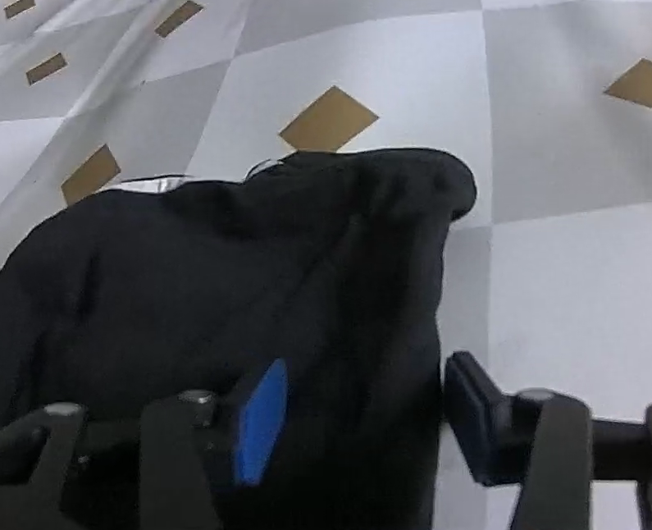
Of point (x=304, y=176) and point (x=372, y=6), the one in front from the camera's view is point (x=304, y=176).
Of point (x=420, y=439) and point (x=167, y=101), the one in front from the camera's view is point (x=420, y=439).
Of point (x=130, y=90) and point (x=28, y=367), the one in front from the camera's view is point (x=28, y=367).
Going straight from point (x=372, y=6) to point (x=167, y=101) covers 15.2 centimeters.
Point (x=244, y=198) is at a depth of 21.6 centimeters.
The distance separating point (x=130, y=90) and point (x=244, y=198) is roughly 27.1 centimeters.
